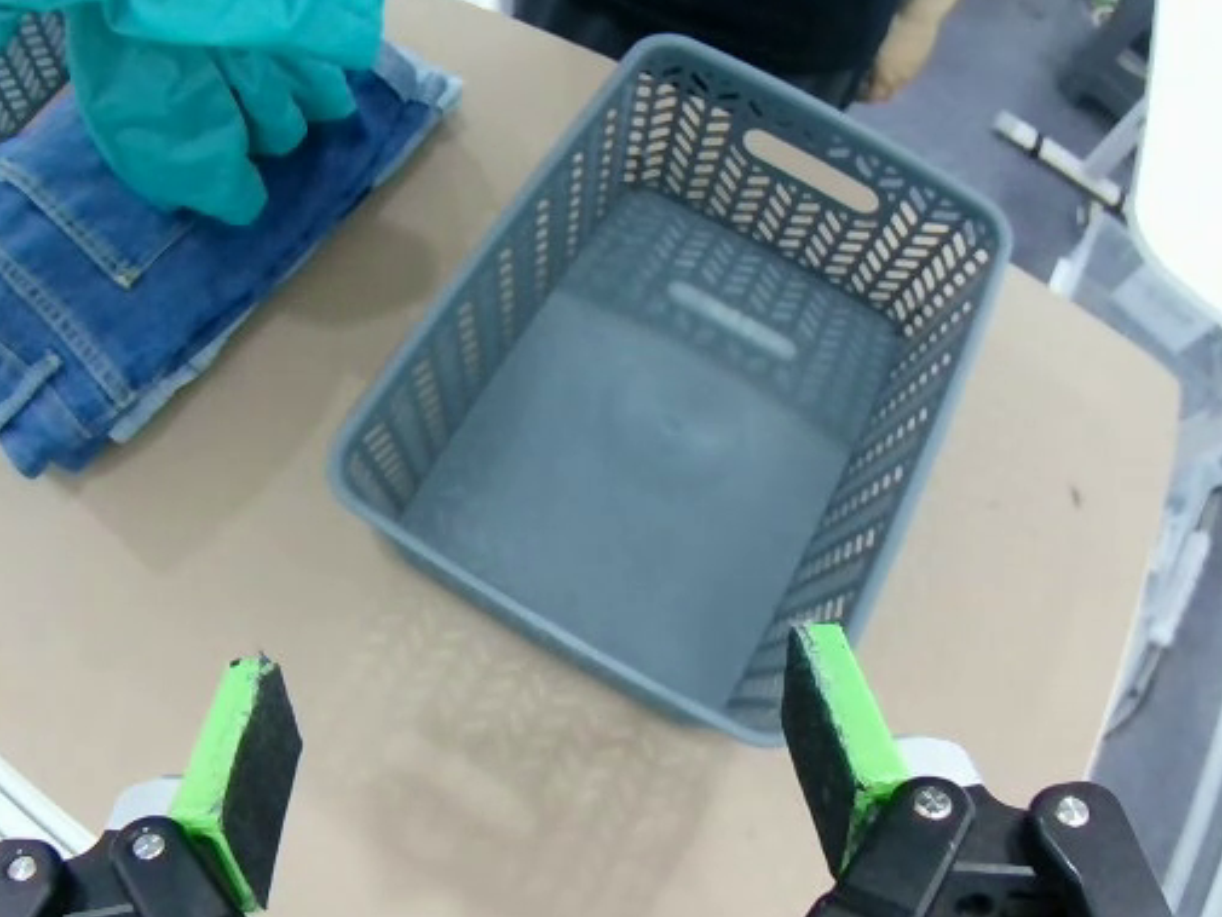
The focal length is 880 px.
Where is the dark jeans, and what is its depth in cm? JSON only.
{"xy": [543, 1], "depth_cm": 76.7}
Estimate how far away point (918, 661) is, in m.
0.46
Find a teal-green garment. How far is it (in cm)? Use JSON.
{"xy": [216, 20], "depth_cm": 25.2}
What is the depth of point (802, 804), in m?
0.43
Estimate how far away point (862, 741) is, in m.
0.10
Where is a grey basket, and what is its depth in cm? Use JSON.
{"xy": [656, 431], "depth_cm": 49.2}
